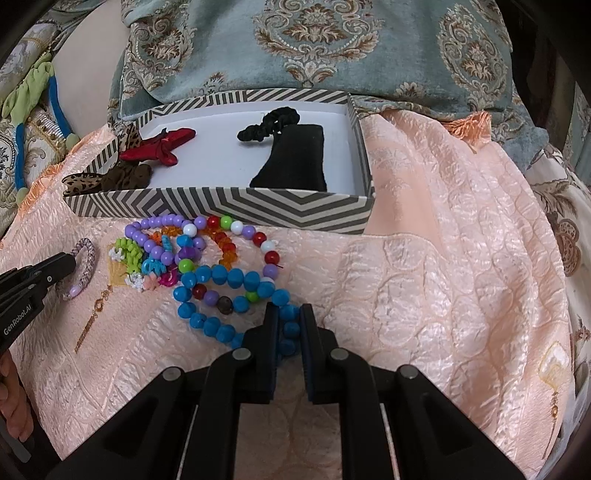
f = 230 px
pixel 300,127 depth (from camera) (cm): 19
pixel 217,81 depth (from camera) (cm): 30
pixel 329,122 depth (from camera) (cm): 26
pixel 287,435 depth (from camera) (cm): 8
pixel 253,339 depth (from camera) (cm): 9
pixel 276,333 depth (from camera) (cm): 9
